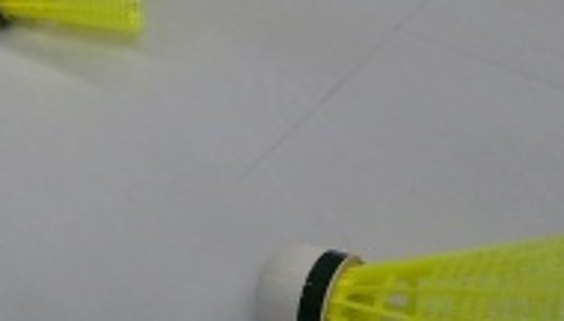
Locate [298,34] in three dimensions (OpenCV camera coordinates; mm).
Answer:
(7, -57, 294)

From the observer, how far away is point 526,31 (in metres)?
0.317

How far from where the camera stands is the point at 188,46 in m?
0.277

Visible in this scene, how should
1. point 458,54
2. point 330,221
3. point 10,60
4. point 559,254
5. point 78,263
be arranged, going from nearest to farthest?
point 559,254
point 78,263
point 330,221
point 10,60
point 458,54

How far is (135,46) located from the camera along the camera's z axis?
0.895 ft

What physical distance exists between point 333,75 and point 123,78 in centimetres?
8.6

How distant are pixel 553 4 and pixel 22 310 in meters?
0.297

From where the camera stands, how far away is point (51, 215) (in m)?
0.195

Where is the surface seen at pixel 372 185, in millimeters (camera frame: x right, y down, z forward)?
(30, 8, 222)

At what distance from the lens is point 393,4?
325mm

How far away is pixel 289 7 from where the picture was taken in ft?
1.025

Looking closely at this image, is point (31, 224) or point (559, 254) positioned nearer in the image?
point (559, 254)

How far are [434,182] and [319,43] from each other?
0.308ft

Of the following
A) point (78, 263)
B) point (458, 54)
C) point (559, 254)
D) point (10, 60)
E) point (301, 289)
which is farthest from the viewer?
point (458, 54)

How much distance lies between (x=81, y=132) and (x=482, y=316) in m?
0.151

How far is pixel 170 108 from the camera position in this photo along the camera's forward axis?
0.242 metres

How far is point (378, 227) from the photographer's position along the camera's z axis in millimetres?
207

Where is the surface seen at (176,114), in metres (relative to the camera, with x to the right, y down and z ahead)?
(-0.040, -0.017, 0.239)

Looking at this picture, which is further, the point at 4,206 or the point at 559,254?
the point at 4,206

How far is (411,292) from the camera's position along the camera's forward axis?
14.6 cm

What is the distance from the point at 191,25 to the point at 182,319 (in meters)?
0.158

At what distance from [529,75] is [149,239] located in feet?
0.606

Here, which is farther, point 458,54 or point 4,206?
point 458,54
